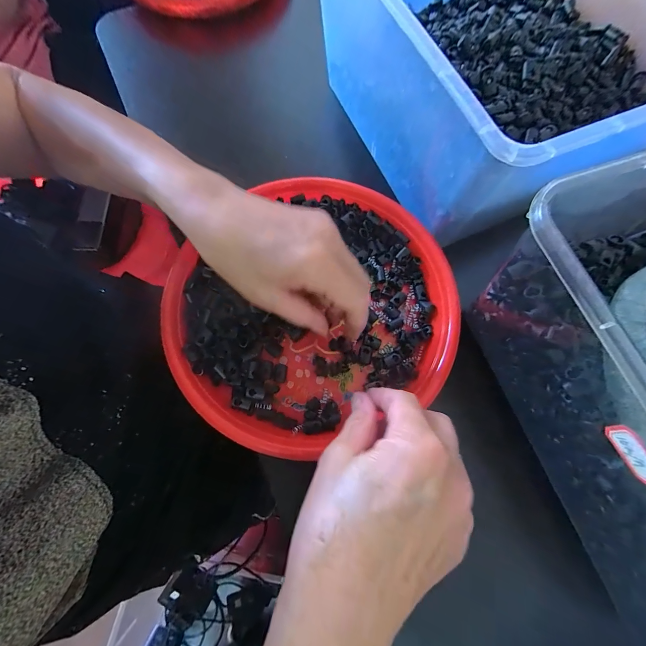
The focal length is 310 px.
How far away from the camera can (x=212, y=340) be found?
0.254 m

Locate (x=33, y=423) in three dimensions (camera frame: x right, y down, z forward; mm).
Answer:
(-179, 62, 191)

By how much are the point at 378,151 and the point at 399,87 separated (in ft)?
0.279

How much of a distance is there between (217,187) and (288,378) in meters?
0.153

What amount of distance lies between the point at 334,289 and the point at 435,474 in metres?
0.116

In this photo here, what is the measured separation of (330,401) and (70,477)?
0.176 meters

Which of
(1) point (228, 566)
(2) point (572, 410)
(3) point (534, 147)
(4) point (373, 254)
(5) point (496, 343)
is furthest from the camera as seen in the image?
(1) point (228, 566)

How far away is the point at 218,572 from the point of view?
1.548 feet

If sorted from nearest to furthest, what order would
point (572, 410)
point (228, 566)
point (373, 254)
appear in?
point (572, 410) < point (373, 254) < point (228, 566)

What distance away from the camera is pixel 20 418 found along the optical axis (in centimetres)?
18.1

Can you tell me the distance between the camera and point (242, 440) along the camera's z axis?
0.739 ft

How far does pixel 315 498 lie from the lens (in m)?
0.142

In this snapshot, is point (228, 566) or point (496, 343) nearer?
point (496, 343)

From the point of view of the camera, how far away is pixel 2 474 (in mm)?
174

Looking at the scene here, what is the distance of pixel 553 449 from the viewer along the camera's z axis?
0.220 metres

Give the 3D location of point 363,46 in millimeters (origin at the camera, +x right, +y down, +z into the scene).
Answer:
(33, -227, 254)

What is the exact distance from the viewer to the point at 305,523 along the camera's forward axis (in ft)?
0.444

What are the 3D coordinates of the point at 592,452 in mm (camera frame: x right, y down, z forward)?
(161, 77, 185)

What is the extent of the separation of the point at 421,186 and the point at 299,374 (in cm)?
19.7

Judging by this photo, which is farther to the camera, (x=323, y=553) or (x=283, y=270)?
(x=283, y=270)

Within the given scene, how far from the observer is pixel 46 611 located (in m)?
0.166

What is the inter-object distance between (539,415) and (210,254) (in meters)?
0.254
